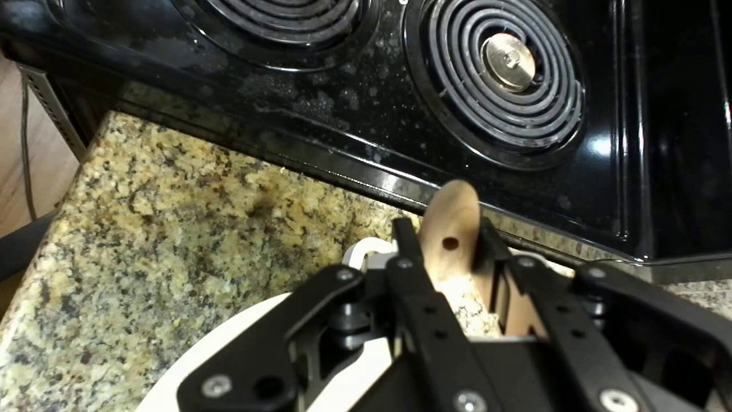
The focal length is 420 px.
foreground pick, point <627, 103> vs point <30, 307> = point <30, 307>
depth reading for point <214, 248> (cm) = 32.9
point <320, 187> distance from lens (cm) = 37.6
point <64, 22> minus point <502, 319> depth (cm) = 14.2
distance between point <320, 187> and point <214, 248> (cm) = 10.4
